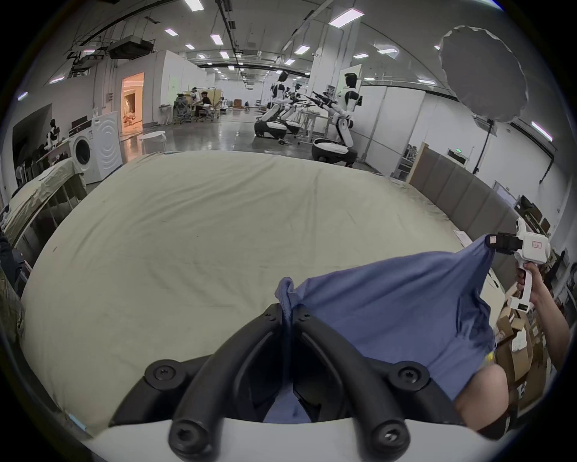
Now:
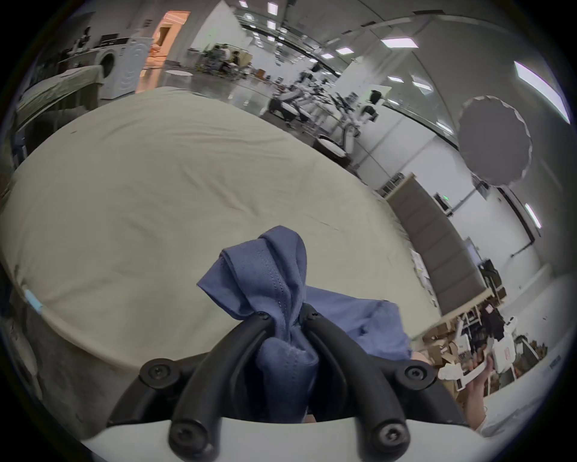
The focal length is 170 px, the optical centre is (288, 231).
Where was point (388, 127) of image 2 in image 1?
[377, 105]
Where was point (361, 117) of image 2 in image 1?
[348, 106]
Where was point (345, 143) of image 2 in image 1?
[343, 138]
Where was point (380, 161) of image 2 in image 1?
[384, 142]
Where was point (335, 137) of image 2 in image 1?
[331, 135]
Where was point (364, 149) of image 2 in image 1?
[364, 136]
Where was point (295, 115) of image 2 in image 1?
[285, 129]
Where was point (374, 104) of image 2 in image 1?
[354, 87]
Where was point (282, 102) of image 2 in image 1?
[267, 122]
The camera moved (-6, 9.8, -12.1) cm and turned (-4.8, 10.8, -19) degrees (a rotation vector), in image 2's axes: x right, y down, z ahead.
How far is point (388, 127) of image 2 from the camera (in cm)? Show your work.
Same point in image 1: (377, 105)
Lens distortion: too large to triangulate
Depth by eye ≈ 287.0 cm
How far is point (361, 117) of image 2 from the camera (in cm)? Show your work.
Same point in image 1: (348, 106)
Lens distortion: too large to triangulate
Depth by eye ≈ 206.2 cm
